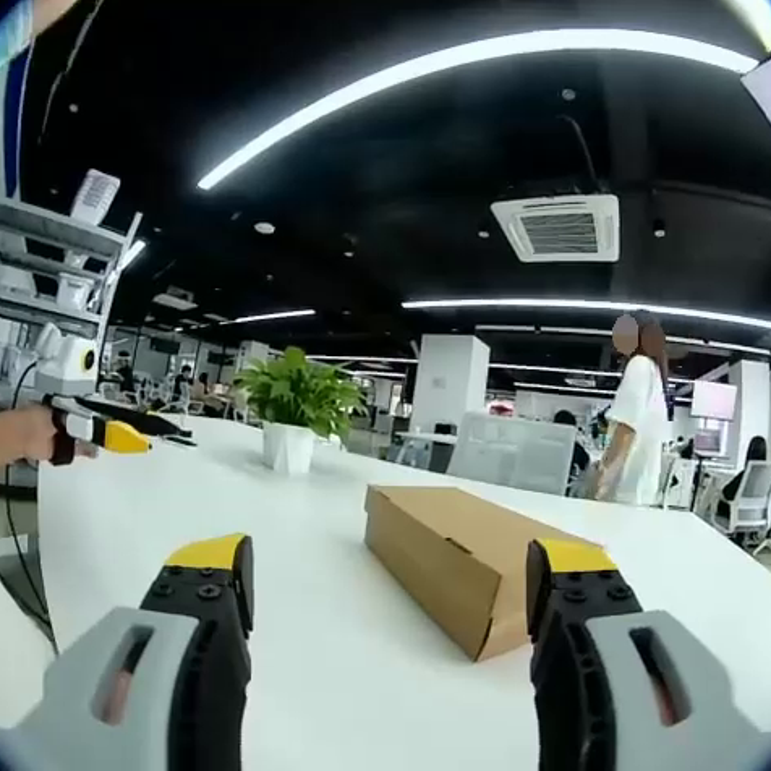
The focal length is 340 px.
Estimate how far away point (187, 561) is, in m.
0.083
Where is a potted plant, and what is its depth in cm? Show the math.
Pixel: (303, 399)
Edges: (263, 430), (332, 367)
Apparent size = √((332 − 263)² + (430 − 367)²) = 93 px
Real size ≈ 25.6 cm
Depth = focal length × real size / apparent size = 340 × 25.6 / 93 = 93.6 cm
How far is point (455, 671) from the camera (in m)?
0.199
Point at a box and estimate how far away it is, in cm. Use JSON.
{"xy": [454, 545], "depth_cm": 27.4}
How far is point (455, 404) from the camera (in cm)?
533.7
